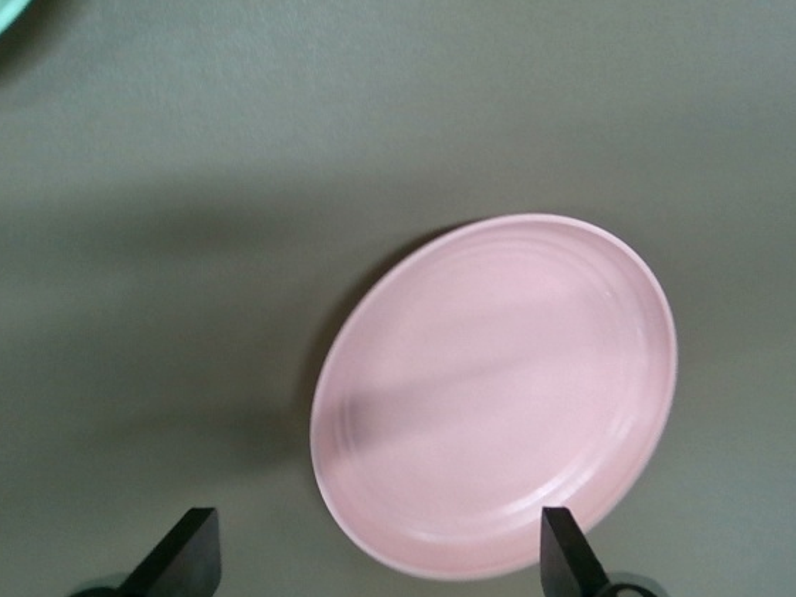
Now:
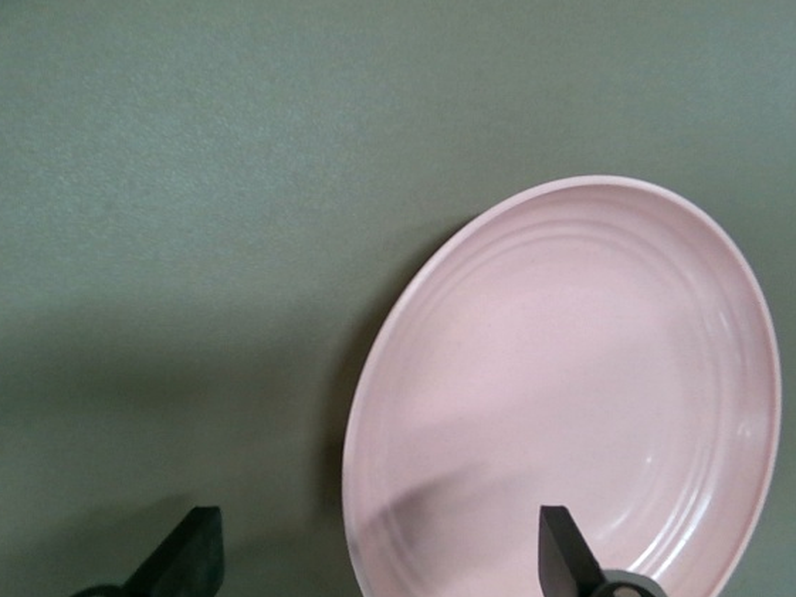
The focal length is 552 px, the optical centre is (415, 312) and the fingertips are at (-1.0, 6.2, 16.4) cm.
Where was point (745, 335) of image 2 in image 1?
[653, 349]
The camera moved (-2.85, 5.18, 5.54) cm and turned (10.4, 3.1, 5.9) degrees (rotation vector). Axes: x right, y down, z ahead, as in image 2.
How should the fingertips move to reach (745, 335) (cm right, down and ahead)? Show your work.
Same point in image 1: (653, 349)
Lens distortion: small
With the camera's turn undone = (653, 349) rotated by (-10.4, -3.1, -5.9) degrees = (631, 426)
Shift in x = 631 - 745 = -114 px
Pixels from centre = 631 - 415 = 216 px
Depth = (focal length * move right - pixels from centre * move ahead) / shift = (552 * (-2.85) - 216 * 5.54) / (-114) = (-1573.2 - 1196.64) / (-114) = -2769.84 / (-114) = 24.3 cm
Right of the camera ≈ 14.7 cm
Down from the camera ≈ 1.0 cm
From the fingertips = (right, down, depth) - fingertips = (14.7, 1.0, 24.3) - (-1.0, 6.2, 16.4) = (15.7, -5.2, 7.9) cm
Would the fingertips close on that exact spot? no
